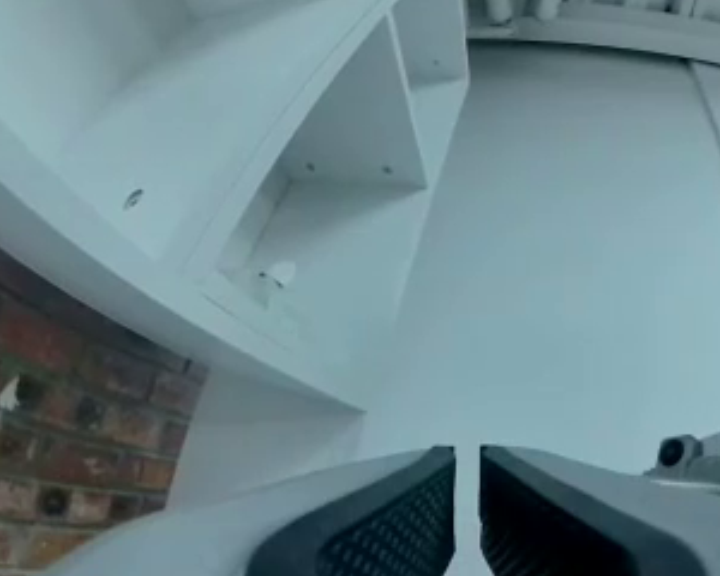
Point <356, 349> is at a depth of 0.442 m.
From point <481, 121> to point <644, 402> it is 0.946 m.
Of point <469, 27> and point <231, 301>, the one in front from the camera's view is point <231, 301>.
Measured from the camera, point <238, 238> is 0.549 m away.
